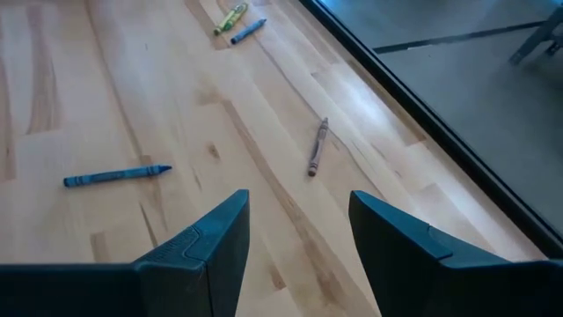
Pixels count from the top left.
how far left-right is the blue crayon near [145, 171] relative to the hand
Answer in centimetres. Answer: 14.1 centimetres left
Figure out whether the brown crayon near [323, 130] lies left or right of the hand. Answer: right
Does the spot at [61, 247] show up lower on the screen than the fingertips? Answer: yes
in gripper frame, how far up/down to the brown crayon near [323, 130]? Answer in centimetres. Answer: 3.7 centimetres down
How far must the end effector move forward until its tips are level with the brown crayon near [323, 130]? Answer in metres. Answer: approximately 0.248 metres
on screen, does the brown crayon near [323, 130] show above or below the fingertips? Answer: above
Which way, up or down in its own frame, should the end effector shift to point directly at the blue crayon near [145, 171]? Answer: down
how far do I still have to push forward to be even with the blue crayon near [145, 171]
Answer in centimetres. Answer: approximately 15.9 centimetres
